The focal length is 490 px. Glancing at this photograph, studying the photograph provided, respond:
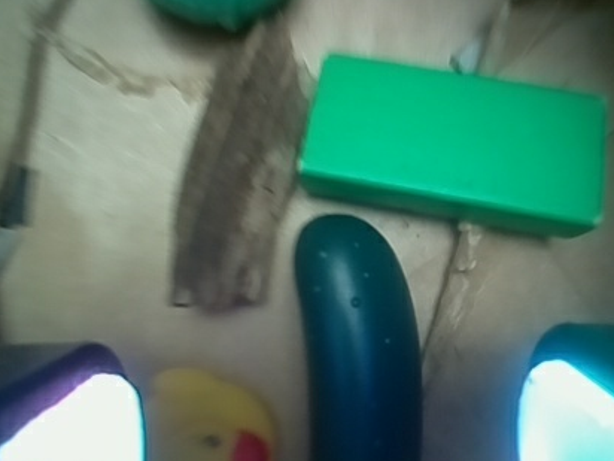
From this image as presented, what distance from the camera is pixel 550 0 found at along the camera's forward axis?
4.39 inches

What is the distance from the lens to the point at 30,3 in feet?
0.359

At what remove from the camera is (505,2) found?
0.111 meters

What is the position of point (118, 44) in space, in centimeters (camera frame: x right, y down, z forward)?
(-4.4, -4.3, 11.0)

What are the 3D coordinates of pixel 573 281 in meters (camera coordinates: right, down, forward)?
(0.058, 0.011, 0.107)

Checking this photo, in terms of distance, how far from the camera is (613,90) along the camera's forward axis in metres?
0.111

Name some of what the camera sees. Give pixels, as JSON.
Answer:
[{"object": "block", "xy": [453, 143]}, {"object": "duck", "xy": [210, 446]}]

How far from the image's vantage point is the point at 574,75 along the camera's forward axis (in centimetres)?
11.2

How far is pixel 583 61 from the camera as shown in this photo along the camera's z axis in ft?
0.367

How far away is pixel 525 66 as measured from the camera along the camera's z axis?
0.112 m

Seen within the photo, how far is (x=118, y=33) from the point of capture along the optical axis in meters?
0.110
